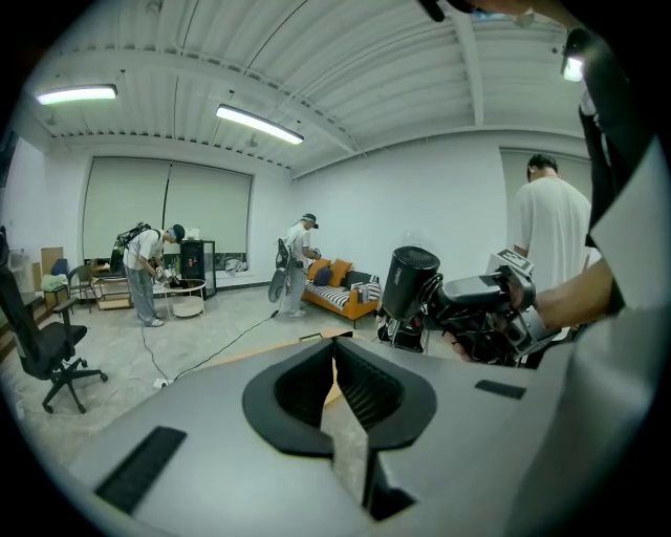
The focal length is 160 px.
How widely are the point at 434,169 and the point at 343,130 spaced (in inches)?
59.82

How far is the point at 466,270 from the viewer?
1.591 m

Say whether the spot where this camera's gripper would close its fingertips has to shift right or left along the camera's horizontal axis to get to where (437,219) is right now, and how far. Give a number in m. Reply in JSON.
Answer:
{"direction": "right", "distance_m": 1.324}

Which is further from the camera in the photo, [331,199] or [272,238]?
[272,238]

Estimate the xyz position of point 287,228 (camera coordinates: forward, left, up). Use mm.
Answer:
(3897, 1219, 951)

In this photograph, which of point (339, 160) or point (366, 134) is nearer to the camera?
point (366, 134)

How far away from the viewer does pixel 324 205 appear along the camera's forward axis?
3105mm

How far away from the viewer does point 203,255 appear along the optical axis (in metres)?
2.279

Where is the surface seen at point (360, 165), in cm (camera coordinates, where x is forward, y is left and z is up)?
(253.2, -44.5, 179.3)

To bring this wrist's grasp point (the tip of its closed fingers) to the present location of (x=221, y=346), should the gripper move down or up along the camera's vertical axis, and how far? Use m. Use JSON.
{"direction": "down", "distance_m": 0.784}

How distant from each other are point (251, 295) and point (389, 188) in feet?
10.368

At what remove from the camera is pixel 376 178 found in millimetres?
2338

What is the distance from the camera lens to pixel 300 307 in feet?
8.133

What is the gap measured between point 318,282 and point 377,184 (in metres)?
1.878

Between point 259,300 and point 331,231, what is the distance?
6.164 feet

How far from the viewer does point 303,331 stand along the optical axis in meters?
1.797

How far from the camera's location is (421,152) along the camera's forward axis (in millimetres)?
1830

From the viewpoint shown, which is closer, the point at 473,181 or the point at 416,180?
the point at 473,181

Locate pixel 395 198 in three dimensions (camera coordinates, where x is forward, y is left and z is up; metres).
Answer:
(2.161, -0.900, 0.989)

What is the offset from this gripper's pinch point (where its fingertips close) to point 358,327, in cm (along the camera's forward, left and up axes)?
(181.5, -28.3, -75.1)

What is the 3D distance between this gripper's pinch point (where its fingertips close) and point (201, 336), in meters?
2.105

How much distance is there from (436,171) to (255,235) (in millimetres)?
3650

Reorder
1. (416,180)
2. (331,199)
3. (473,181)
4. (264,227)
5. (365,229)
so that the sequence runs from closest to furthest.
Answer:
(473,181) → (416,180) → (365,229) → (331,199) → (264,227)

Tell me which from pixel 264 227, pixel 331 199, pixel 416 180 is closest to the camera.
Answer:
pixel 416 180

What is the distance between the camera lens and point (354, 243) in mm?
2649

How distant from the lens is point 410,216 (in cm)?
203.4

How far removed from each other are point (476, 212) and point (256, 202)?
4019mm
